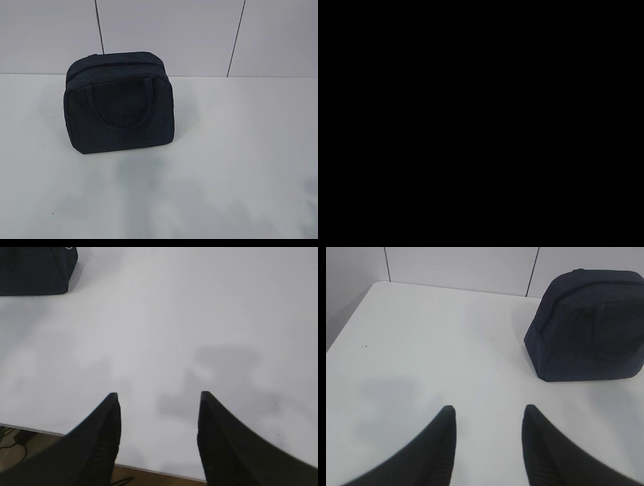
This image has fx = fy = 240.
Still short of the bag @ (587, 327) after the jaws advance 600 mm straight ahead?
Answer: nope
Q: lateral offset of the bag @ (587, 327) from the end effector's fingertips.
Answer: right: 148 mm
